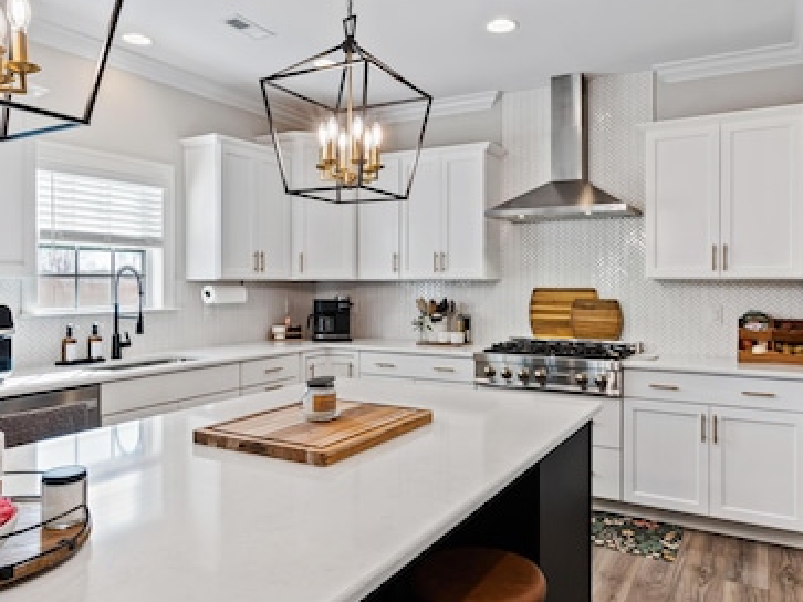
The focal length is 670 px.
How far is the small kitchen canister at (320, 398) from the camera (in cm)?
207.4
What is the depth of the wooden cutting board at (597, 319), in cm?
451.2
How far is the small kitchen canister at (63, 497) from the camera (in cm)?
124.7
